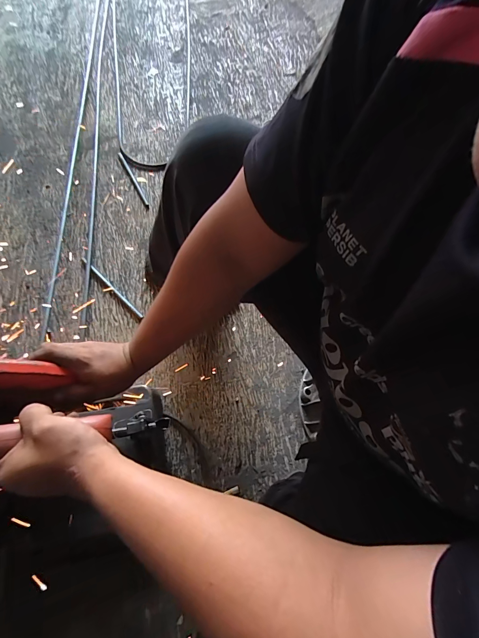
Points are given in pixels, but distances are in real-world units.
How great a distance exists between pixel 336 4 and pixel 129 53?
1.001 m

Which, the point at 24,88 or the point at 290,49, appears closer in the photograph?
the point at 24,88

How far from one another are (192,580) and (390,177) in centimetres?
27.6

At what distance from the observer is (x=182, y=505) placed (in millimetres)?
242

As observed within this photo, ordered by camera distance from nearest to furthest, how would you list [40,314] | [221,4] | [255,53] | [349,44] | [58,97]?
[349,44] → [40,314] → [58,97] → [255,53] → [221,4]

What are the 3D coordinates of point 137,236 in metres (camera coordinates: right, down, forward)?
(-0.289, -0.235, 0.868)

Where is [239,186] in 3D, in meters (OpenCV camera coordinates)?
(0.000, -0.121, 0.278)

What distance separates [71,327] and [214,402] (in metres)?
0.401

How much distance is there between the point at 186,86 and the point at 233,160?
1.047 metres

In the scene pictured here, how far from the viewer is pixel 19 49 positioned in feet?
3.996

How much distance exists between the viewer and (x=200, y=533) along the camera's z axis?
21.8 centimetres

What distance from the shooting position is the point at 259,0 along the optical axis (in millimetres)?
1476

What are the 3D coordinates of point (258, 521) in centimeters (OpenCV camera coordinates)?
(1.4, 15.4, 23.1)

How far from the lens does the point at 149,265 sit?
0.676 m

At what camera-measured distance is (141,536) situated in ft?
0.754

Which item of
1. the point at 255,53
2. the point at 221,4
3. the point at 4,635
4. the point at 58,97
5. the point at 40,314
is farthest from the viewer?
the point at 221,4

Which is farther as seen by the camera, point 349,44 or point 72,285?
point 72,285

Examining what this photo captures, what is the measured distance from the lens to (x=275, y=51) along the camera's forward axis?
1.282 metres

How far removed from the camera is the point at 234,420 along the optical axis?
26.62 inches

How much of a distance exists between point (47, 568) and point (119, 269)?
64.0 centimetres

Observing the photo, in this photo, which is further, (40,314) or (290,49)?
(290,49)

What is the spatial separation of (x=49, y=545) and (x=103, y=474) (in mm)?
448

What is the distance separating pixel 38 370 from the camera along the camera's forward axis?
359mm
